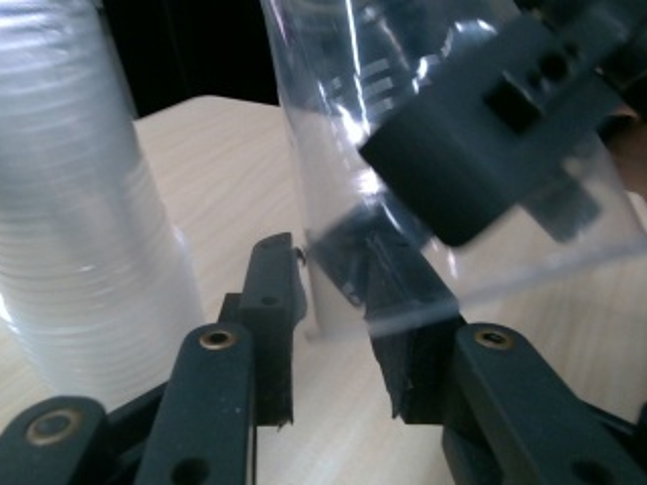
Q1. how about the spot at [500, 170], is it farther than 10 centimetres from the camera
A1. No

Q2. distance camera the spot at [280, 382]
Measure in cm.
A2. 8.1 centimetres

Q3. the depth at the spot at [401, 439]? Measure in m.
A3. 0.204 metres

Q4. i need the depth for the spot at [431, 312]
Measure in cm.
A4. 8.1 centimetres

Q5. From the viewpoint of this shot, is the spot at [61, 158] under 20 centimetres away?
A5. Yes

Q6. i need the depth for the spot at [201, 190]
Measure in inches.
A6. 15.8 inches

